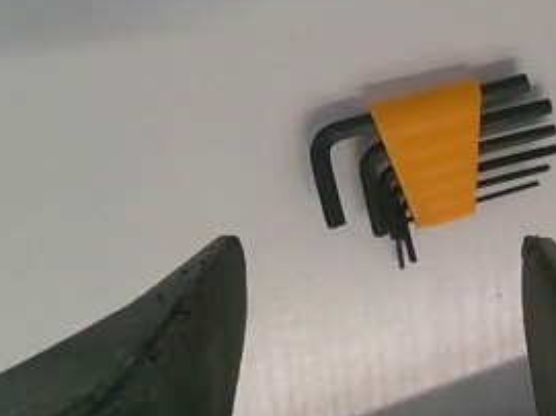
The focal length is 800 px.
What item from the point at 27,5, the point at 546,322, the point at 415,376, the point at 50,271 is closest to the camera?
the point at 546,322

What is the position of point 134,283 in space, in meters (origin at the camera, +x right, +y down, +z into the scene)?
(-0.036, 0.019, 0.212)

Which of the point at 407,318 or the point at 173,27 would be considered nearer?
the point at 173,27

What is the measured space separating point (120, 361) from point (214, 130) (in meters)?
0.113

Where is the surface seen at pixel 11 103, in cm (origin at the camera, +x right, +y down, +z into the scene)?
(-6.1, -2.4, 19.3)

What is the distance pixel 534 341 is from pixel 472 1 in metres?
0.098

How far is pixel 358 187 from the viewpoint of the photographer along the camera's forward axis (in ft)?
0.685

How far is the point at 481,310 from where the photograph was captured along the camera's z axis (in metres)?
0.226

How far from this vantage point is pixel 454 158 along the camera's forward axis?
202 millimetres

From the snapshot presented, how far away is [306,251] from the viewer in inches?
8.42

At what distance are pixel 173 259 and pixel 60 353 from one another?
0.370 ft

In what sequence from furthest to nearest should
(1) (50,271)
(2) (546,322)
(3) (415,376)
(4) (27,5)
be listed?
(3) (415,376), (1) (50,271), (4) (27,5), (2) (546,322)

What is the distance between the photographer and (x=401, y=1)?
194mm

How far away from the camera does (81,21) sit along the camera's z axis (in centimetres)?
18.8

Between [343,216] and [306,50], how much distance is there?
0.140 ft

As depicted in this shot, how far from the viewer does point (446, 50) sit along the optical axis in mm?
199

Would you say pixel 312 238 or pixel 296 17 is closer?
pixel 296 17

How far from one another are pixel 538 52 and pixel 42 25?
0.122 meters

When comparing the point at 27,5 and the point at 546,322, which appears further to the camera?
the point at 27,5

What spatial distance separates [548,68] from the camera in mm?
204

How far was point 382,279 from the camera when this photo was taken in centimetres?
21.9

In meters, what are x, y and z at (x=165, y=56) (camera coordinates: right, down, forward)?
(-0.026, -0.036, 0.193)
